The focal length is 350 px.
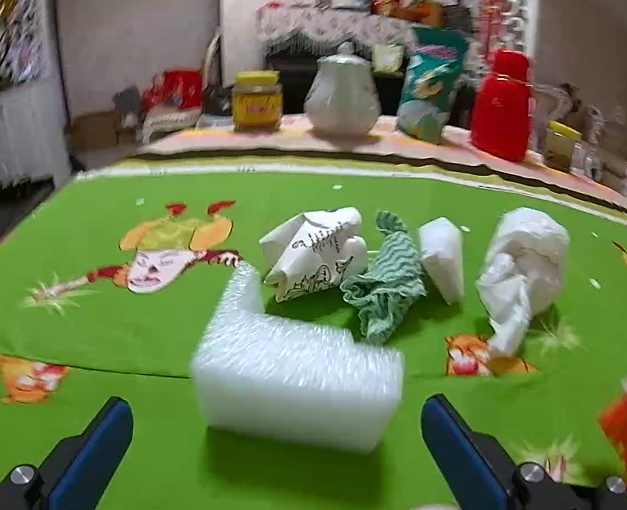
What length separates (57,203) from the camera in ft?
1.152

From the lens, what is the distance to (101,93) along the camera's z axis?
3031mm

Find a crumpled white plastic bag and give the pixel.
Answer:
(521, 268)

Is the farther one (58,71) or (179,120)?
(58,71)

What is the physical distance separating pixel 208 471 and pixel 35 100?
10.191 ft

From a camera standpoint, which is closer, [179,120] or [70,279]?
[70,279]

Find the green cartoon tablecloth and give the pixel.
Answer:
(50, 326)

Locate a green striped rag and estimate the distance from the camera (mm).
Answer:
[385, 280], 212 mm

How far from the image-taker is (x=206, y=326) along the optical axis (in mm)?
210

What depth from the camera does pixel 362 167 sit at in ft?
1.537

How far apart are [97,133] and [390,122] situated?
3.578m

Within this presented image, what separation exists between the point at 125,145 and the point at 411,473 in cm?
388.8

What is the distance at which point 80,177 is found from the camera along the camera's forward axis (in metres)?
0.416

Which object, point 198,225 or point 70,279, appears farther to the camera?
point 198,225

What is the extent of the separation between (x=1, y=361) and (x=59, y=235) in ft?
0.554

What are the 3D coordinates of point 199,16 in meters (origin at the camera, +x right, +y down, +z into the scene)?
(-1.037, -2.427, 2.788)

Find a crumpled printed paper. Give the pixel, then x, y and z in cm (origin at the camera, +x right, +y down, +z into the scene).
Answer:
(312, 251), at (0.0, -0.2, 21.5)

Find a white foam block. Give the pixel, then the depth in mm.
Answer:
(295, 383), 125 mm

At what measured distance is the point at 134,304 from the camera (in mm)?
221

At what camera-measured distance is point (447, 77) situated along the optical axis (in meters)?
0.573

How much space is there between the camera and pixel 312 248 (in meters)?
0.216

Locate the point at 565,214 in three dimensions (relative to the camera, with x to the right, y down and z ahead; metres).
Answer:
(0.384, -0.075, 0.434)
